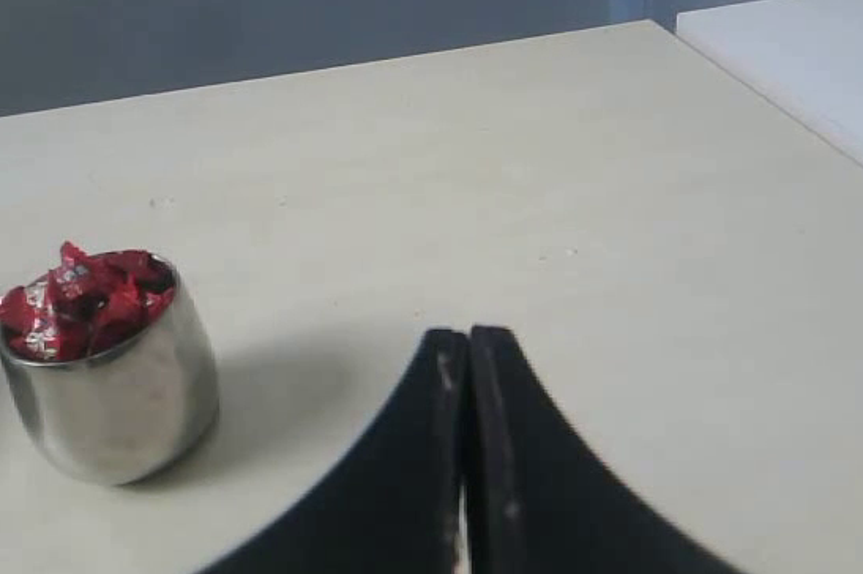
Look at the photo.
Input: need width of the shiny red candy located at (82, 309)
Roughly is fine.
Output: 4 centimeters, roughly.
